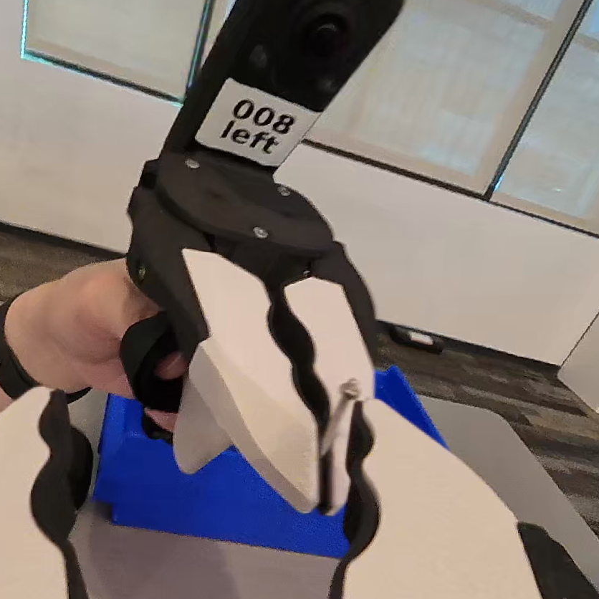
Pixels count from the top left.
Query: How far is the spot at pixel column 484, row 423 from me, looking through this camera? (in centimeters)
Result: About 84.8 cm.
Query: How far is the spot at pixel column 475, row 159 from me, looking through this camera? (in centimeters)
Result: About 321.2 cm.
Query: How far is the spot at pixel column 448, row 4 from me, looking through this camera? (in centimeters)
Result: About 293.9 cm.
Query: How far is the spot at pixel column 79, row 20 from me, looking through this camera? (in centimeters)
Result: About 261.7 cm.
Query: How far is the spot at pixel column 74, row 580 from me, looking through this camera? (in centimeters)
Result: About 6.7 cm.
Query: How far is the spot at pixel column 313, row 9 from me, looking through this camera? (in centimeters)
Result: About 20.7 cm.
